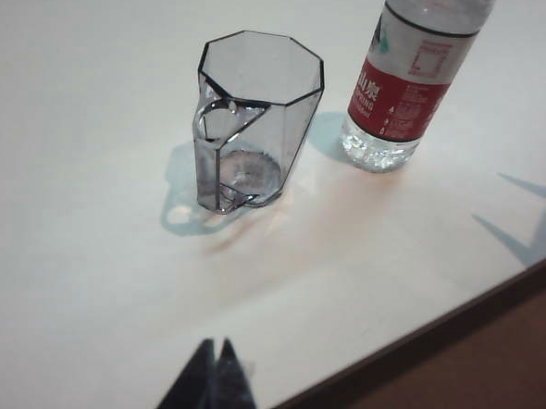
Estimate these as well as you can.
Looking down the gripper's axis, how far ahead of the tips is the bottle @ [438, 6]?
Roughly 0.217 m

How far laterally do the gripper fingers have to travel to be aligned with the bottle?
0.118 m to the right

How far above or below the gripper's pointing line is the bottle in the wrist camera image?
0.051 m up

